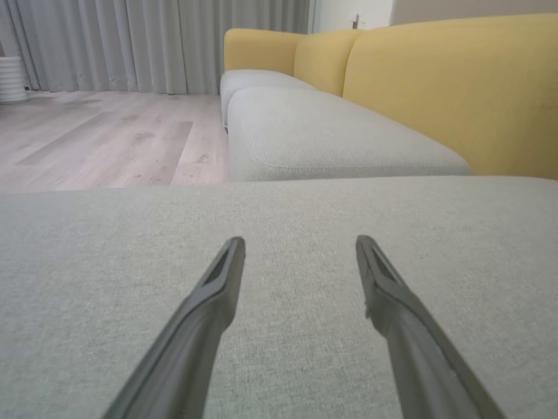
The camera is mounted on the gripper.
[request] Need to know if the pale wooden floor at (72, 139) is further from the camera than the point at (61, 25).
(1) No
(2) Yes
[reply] (1) No
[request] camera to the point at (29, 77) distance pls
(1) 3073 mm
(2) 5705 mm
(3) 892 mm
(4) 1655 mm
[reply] (1) 3073 mm
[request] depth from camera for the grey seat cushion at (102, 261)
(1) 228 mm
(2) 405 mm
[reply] (1) 228 mm
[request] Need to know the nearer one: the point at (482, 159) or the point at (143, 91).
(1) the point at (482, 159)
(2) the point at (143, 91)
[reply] (1) the point at (482, 159)
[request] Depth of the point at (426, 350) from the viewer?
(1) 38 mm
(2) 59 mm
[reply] (2) 59 mm
